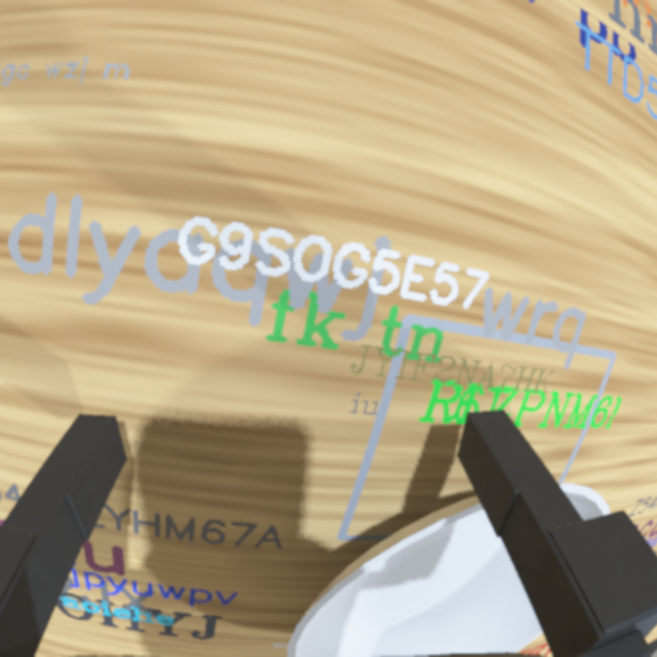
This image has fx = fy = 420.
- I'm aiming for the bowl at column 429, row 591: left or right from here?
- right
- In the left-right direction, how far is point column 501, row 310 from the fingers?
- 63 mm right
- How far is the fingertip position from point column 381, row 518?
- 56 mm
